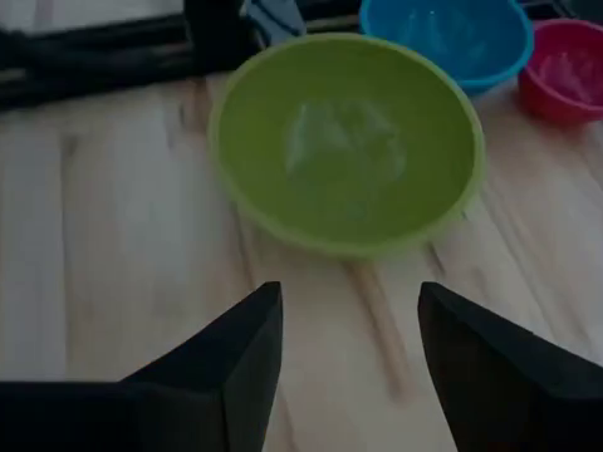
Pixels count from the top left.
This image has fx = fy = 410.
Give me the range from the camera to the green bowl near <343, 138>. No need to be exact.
About 13 in.

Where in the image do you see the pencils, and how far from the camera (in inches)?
I can't spot any pencils.

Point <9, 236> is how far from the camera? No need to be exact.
Maybe 13 in.

